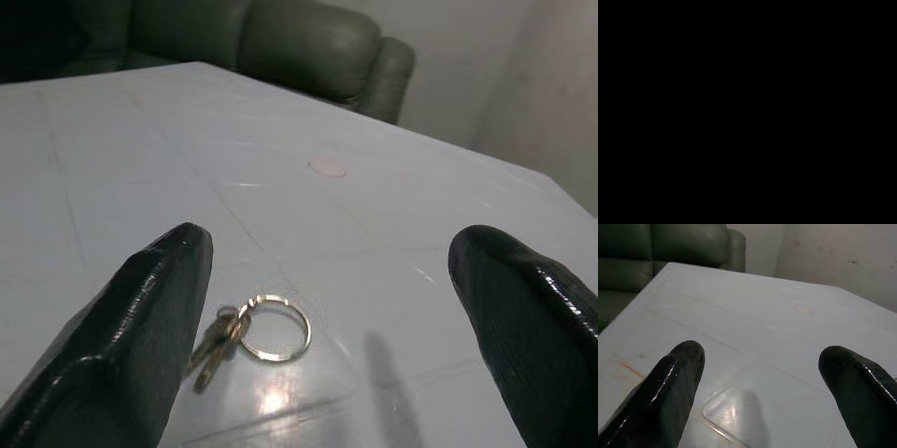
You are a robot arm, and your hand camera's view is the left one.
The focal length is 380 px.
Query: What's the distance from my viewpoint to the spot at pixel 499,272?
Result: 8.0 cm.
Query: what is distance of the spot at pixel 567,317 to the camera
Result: 6.2 cm.
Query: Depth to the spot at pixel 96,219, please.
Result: 25.7 cm.
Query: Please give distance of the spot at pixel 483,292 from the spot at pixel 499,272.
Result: 0.8 cm.
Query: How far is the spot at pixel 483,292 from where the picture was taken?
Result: 8.6 cm.
